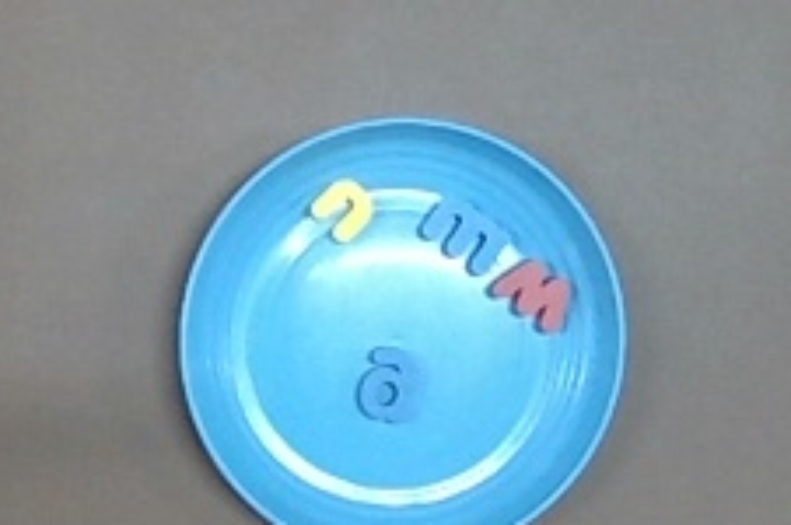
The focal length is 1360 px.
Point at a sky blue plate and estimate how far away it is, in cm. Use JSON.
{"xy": [400, 320], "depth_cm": 62.1}
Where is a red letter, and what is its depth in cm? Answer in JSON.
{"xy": [540, 295], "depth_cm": 61.5}
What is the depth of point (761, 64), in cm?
61.4
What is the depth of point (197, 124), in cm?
61.6
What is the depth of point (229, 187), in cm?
61.9
